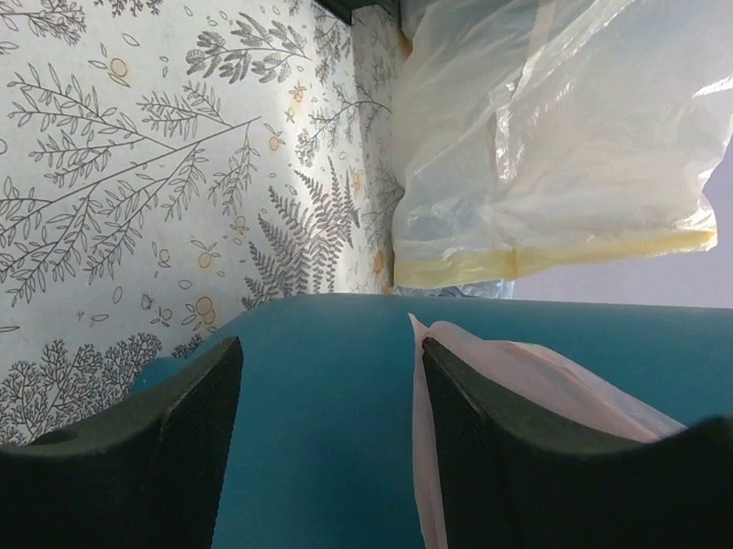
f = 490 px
What's the depth to the pink bag seen at column 525, row 367?
Answer: Roughly 0.135 meters.
The surface at column 326, row 48 farther than the surface at column 257, row 375 by?
Answer: About 0.169 meters further away.
What's the spatial distance between the pink bag seen at column 525, row 367 and the surface at column 67, row 380?
Answer: It comes to 0.172 meters.
the depth at the trash bin seen at column 331, row 389?
Answer: Looks like 0.157 meters.
Find the depth of the surface at column 598, row 41.
Answer: 0.358 meters.
From where this photo was taken, how far away is the surface at column 67, row 380?
Answer: The surface at column 67, row 380 sits about 0.188 meters away.
The surface at column 692, row 289 is how far from the camera?
Answer: It's about 0.732 meters away.
The surface at column 31, row 482 vs the surface at column 55, row 240: is the first one farther from the camera? Write 1 for yes and 0 for no.
Answer: 0
